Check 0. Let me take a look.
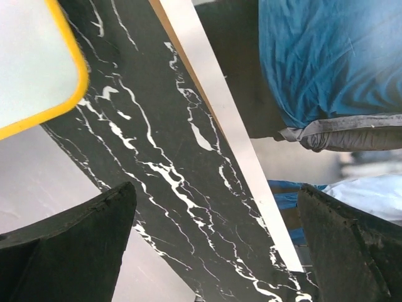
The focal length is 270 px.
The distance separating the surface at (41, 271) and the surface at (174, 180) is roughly 0.18 metres.
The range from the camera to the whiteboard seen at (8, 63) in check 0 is 0.15 metres.
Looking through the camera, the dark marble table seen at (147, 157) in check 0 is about 0.24 metres away.
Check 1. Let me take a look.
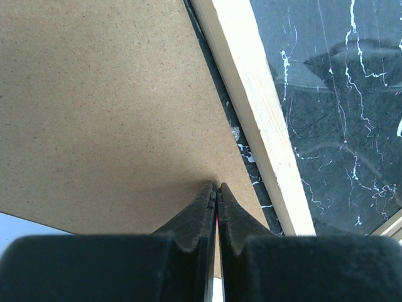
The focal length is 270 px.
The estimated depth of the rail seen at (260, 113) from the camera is 0.13 metres.
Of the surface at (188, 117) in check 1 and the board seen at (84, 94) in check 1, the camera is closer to the board seen at (84, 94) in check 1.
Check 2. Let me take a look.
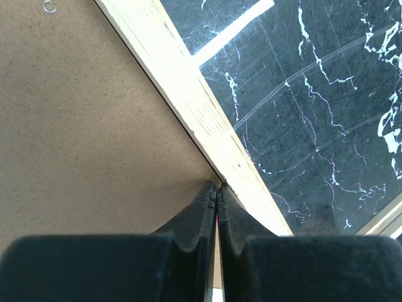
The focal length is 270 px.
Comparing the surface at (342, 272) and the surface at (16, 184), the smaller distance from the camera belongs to the surface at (342, 272).
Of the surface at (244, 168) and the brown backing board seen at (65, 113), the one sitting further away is the surface at (244, 168).
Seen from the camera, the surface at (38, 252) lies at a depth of 0.03 metres.
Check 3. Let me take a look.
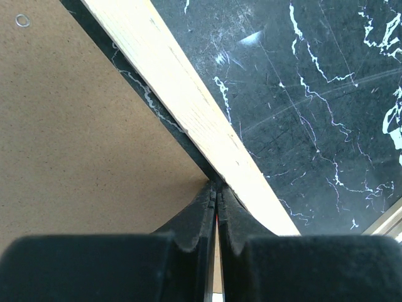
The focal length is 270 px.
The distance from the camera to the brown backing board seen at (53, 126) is 0.11 metres.
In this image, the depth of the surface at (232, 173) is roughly 0.15 metres.
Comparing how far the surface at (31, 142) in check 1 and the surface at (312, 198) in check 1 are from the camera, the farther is the surface at (312, 198) in check 1.
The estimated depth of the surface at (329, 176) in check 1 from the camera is 0.20 metres.
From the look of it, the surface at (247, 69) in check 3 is 0.13 metres from the camera.
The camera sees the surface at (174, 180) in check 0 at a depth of 0.25 metres.
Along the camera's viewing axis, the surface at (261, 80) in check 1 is 0.12 metres out.
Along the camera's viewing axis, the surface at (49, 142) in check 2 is 0.11 metres out.
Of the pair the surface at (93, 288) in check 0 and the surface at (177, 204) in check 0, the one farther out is the surface at (177, 204) in check 0.
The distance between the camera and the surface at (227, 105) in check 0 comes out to 0.18 metres.
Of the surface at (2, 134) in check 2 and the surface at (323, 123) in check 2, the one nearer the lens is the surface at (2, 134) in check 2.
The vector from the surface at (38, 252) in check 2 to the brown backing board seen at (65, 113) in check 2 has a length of 0.09 metres.
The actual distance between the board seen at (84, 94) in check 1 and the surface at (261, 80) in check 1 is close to 0.08 metres.
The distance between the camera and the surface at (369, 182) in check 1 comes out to 0.23 metres.
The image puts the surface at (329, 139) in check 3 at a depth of 0.18 metres.
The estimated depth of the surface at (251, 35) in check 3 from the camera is 0.13 metres.
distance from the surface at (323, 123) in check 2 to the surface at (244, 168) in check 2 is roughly 0.07 metres
